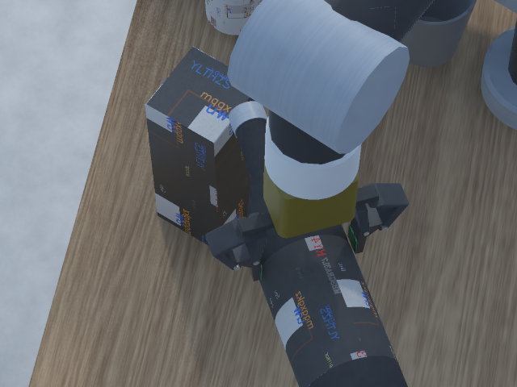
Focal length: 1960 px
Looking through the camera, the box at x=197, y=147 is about 5 ft away.
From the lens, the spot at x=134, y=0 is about 9 ft away.
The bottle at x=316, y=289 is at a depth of 5 ft.
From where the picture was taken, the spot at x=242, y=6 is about 6 ft away.
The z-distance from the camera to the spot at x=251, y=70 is 4 ft.
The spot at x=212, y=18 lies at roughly 6 ft from the camera.
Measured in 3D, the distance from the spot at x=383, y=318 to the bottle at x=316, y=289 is 1 ft.
